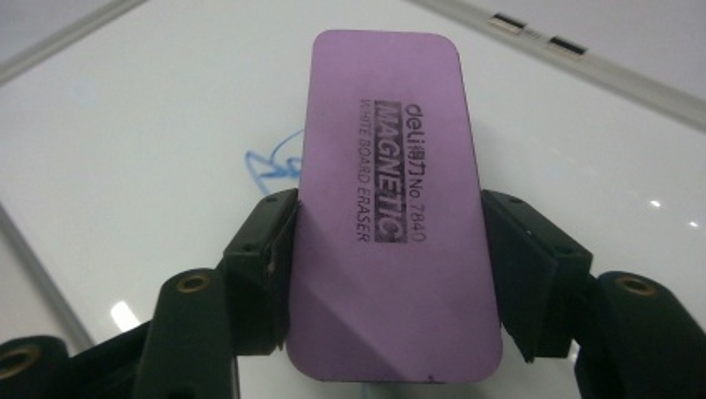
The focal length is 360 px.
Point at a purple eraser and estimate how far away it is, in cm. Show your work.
Pixel: (393, 311)
Edges: (302, 206), (480, 206)
Span in the image = 480 - 302 = 178 px
Physical span ≈ 4.1 cm
Depth = focal length · physical span / span in the image = 360 · 4.1 / 178 = 8.3 cm
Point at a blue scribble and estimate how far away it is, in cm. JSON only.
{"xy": [280, 168], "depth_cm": 16.8}
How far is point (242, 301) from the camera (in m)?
0.069
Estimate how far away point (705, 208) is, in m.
0.143
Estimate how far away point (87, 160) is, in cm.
17.9
